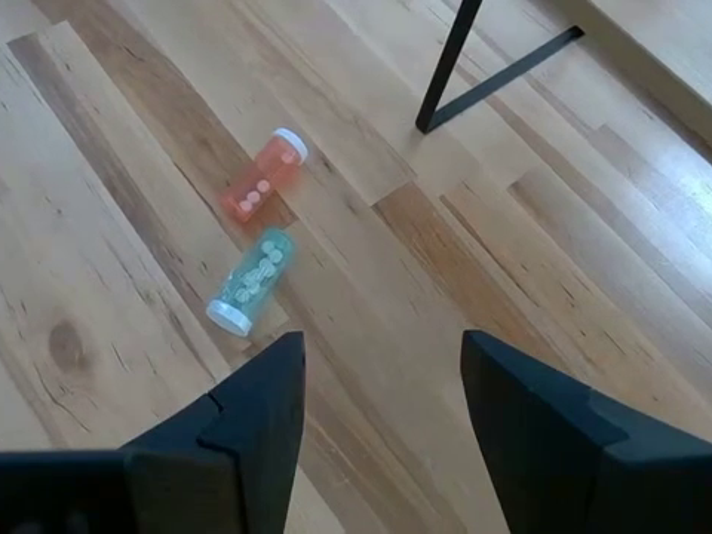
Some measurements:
Which way should the end effector shift to line up with the pinkish-orange bottle at pixel column 269, row 172, left or right?
Confirmed: left.

How much more must the gripper move forward for its fingers to be level with the pinkish-orange bottle at pixel column 269, row 172?
Estimated 0.221 metres.

Tool frame: the pinkish-orange bottle at pixel column 269, row 172's up/down offset from the tool axis?
Move 0.004 metres up.

